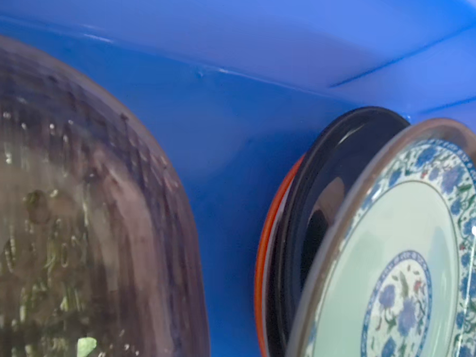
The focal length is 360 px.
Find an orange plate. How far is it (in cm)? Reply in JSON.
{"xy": [268, 233], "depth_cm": 14.7}
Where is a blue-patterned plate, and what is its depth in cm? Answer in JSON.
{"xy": [392, 346], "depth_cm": 14.0}
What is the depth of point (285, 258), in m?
0.140
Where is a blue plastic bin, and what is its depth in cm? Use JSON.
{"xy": [254, 6], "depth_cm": 12.1}
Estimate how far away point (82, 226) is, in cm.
10.3
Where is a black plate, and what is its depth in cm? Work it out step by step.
Location: (353, 138)
Endpoints: (266, 313), (374, 107)
Apparent size = √((374 - 266)² + (313 - 107)²) = 233 px
Physical size ≈ 10.0 cm
Depth = focal length × physical size / apparent size = 360 × 10.0 / 233 = 15.5 cm
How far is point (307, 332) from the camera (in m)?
0.081
